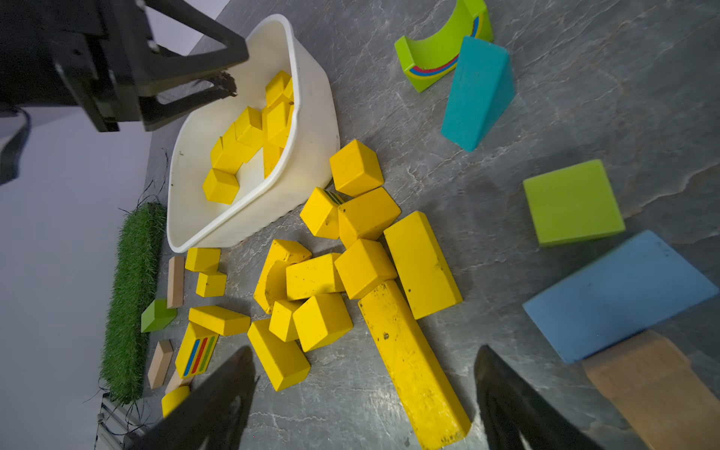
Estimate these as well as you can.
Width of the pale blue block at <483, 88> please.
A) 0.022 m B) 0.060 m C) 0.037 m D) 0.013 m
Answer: C)
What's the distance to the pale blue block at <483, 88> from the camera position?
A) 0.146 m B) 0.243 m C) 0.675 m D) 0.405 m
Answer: A)
